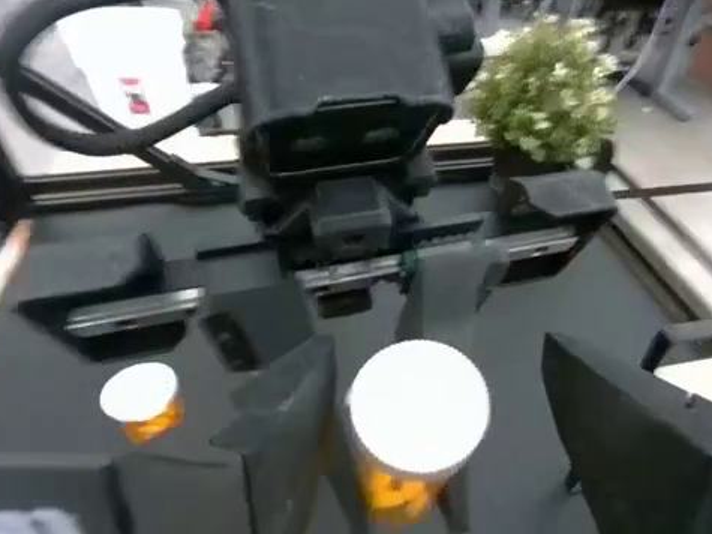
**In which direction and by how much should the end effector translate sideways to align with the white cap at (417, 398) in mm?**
6 mm to the left

